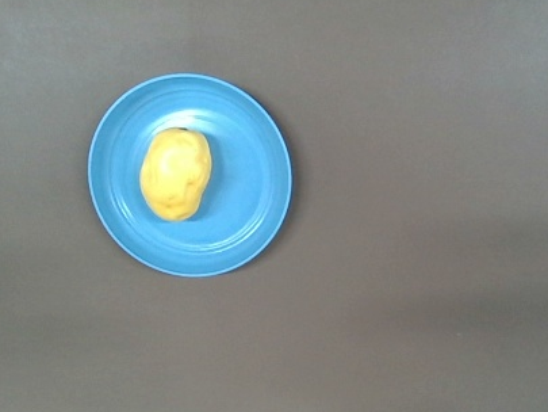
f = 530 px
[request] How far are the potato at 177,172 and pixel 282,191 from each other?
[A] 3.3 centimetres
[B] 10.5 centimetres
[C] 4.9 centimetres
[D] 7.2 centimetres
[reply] B
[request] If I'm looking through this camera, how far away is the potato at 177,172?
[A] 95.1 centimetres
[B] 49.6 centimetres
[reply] B
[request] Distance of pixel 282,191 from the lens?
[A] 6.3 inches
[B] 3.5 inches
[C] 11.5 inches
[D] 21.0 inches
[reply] D
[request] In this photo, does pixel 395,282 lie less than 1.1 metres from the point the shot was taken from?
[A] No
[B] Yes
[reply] B
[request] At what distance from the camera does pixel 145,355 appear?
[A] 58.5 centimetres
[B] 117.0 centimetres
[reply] A
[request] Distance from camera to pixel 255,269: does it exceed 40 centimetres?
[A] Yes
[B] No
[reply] A
